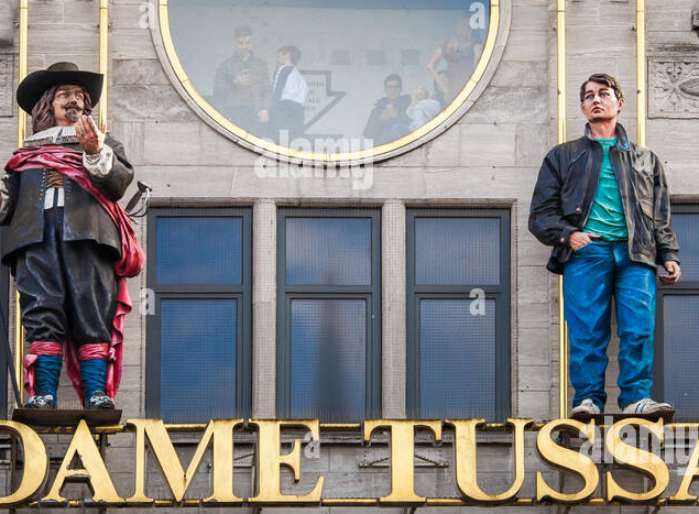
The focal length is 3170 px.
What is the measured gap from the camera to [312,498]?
116ft

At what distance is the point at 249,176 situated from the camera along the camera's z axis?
3742 centimetres

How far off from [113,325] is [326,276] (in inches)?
109

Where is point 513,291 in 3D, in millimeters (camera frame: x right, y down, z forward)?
(1928, 401, 37315)

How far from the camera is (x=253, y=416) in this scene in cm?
3696

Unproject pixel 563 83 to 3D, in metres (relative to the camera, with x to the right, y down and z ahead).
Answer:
(2.52, -2.05, 37.44)

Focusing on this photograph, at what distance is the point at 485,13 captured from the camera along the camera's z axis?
125 ft

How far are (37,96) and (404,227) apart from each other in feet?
15.1

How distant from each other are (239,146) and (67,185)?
2494 millimetres

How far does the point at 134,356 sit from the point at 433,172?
4.14 metres

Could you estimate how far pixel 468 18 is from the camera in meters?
38.2

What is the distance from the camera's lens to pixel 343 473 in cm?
3635

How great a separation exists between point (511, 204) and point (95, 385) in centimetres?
549

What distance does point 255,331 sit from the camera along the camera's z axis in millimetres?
37038

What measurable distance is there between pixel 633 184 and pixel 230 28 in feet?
17.5

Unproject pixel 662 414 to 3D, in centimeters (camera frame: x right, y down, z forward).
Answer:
(349, 176, 3551)

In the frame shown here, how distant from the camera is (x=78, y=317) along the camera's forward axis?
117ft

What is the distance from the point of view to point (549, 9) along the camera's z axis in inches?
1496
